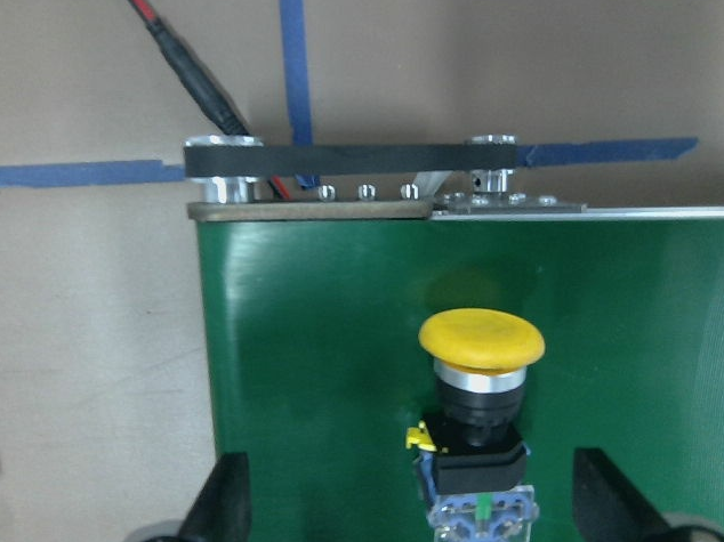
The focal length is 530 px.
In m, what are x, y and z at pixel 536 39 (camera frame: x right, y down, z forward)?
(0.078, -0.104, 0.237)

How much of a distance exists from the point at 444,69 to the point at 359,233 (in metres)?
0.105

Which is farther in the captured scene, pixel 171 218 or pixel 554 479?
pixel 171 218

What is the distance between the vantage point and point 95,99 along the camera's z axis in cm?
22.9

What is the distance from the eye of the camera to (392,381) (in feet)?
0.623

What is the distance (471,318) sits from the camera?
180 millimetres

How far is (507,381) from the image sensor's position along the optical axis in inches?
6.59

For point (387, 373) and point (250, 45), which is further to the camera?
point (250, 45)

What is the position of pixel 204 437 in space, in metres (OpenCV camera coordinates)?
(-0.079, 0.084, 0.266)

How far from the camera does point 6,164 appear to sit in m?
0.232

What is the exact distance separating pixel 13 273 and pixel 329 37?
7.01 inches

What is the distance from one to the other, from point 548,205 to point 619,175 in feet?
0.311

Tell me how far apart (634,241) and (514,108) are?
0.294ft

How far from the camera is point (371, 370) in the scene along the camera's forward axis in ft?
0.618

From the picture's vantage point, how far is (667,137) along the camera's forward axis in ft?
0.826

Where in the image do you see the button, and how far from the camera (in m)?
(479, 430), 0.173 m

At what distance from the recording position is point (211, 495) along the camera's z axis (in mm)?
122

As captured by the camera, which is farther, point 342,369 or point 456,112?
point 456,112
